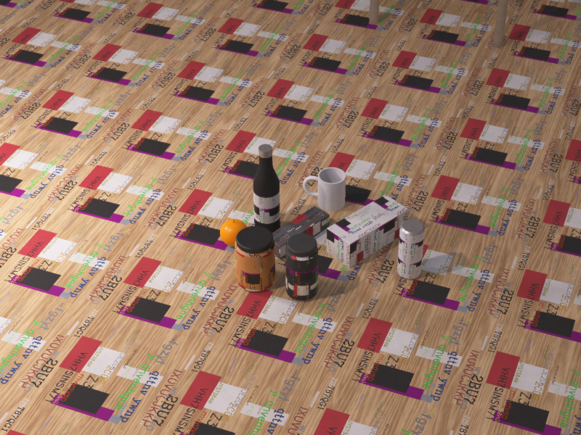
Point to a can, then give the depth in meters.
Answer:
(410, 249), 2.399 meters

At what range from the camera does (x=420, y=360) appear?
89.25 inches

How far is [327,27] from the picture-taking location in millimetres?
3336

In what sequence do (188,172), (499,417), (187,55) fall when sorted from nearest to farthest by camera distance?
(499,417), (188,172), (187,55)

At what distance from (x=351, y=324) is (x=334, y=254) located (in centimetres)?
21.8

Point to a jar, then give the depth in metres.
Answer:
(301,267), 2.339 metres

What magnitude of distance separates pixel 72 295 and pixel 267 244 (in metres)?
0.445

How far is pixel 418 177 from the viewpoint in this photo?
2750mm

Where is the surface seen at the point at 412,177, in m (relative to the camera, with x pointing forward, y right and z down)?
(2.752, 0.302, -0.100)

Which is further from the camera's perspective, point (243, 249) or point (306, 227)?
point (306, 227)

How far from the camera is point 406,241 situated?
2.390 meters

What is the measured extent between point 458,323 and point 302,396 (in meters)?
0.388

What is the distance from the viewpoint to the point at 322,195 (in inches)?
103.54

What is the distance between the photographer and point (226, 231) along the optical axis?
2.516 m

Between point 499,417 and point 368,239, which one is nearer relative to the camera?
point 499,417

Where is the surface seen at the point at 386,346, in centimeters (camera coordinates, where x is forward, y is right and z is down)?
(230.0, 19.7, 26.6)

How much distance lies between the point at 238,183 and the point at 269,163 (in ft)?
0.931

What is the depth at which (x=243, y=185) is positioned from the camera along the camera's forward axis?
2729mm

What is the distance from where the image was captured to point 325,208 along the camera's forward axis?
264.6 cm
